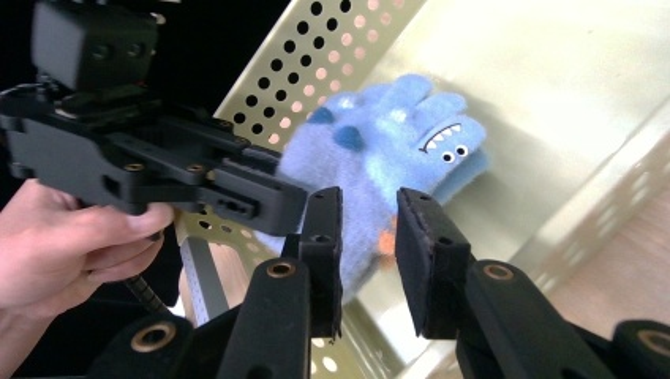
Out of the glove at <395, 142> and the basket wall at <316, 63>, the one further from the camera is the basket wall.
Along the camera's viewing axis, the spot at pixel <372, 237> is 14 cm out.
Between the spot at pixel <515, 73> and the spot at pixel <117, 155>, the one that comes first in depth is the spot at pixel <117, 155>.
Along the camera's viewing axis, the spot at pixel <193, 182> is 14 cm out.
